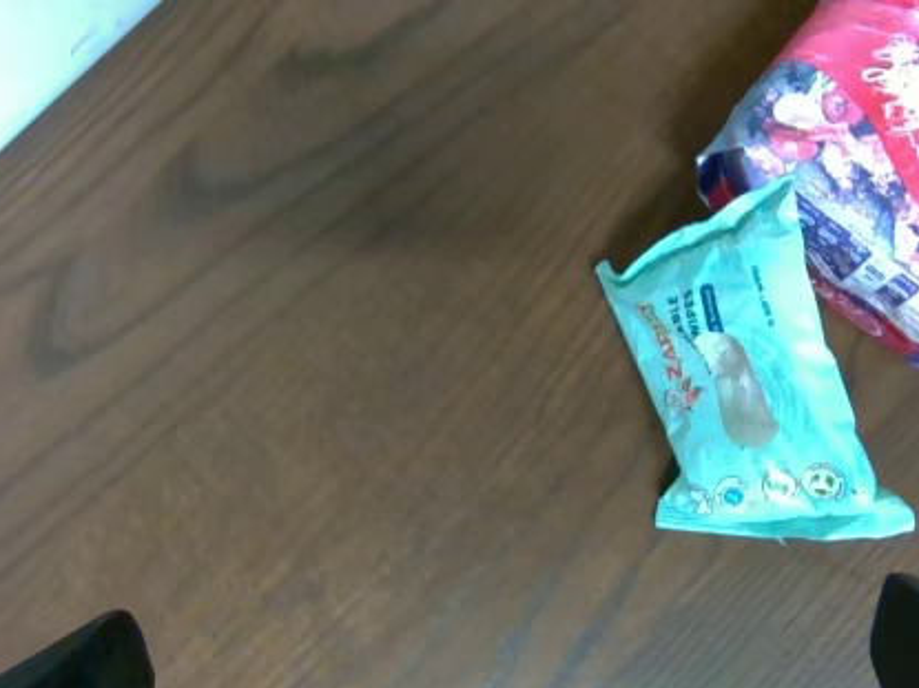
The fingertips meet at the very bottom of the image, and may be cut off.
Q: How far in the gripper's pointing direction does the teal packet at 709,299 lie beyond the fingertips in cm?
A: approximately 17.2 centimetres
Q: left or right of the gripper, the teal packet at 709,299?
A: right
